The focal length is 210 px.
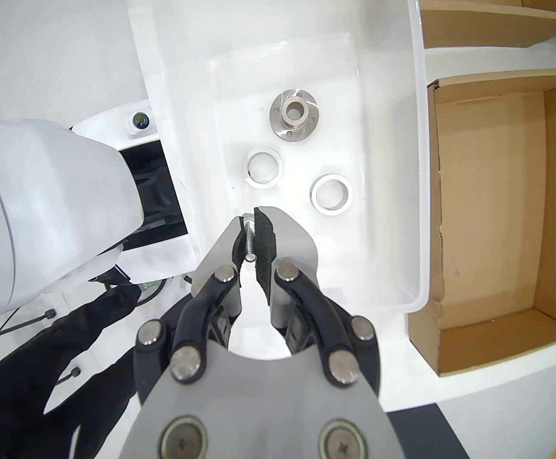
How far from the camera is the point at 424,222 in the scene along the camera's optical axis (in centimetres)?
17.2

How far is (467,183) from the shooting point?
0.839 feet

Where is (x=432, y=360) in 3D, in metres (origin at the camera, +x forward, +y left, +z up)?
(0.250, -0.185, -0.158)

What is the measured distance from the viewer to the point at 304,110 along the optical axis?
0.216 metres

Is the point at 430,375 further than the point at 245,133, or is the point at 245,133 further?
the point at 430,375

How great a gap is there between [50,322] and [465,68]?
6.962ft

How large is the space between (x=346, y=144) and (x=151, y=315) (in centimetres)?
134.8

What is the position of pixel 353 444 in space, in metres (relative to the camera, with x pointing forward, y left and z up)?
(0.045, -0.017, -0.048)

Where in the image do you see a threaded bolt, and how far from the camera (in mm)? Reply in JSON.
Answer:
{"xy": [248, 244], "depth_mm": 122}

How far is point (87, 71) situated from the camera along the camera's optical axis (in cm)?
83.5

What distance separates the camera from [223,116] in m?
0.240

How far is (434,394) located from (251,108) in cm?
52.3

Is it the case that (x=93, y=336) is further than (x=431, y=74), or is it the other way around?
(x=93, y=336)

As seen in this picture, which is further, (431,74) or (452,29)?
(431,74)

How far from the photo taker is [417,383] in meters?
0.335

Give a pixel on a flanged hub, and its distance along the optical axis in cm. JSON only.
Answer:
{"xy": [294, 113], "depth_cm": 22.4}

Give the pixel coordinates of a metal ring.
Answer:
[262, 168]

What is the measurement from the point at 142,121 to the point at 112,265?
45.2 centimetres

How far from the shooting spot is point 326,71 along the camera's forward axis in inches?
8.93

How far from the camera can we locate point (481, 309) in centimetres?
29.6

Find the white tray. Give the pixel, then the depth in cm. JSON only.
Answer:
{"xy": [387, 226], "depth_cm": 27.2}
